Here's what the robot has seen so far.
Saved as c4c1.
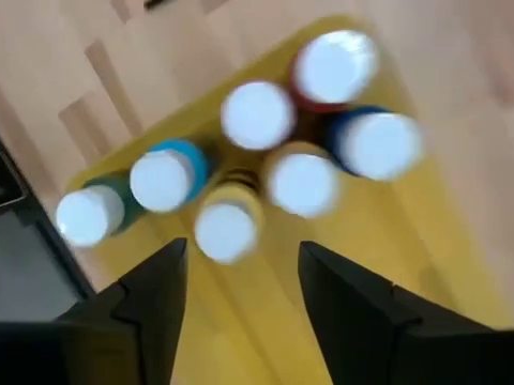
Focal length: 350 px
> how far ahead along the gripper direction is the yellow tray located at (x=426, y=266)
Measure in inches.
4.5
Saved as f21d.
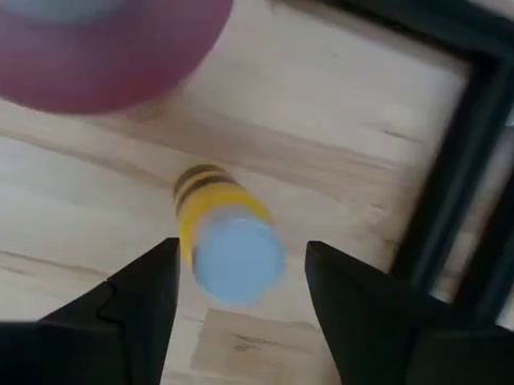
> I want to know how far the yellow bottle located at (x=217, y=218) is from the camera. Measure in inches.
4.1
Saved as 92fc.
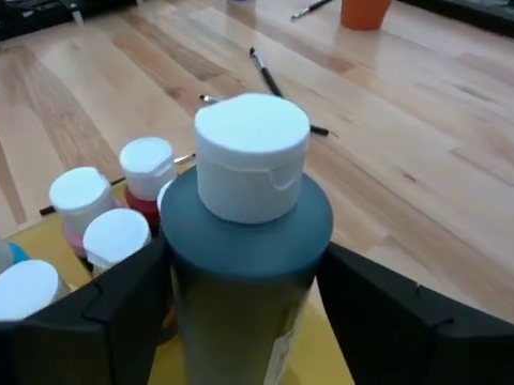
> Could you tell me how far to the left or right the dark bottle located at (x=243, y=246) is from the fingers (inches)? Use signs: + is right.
-0.1
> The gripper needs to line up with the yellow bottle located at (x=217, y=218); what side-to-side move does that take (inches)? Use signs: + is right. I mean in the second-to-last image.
-0.4
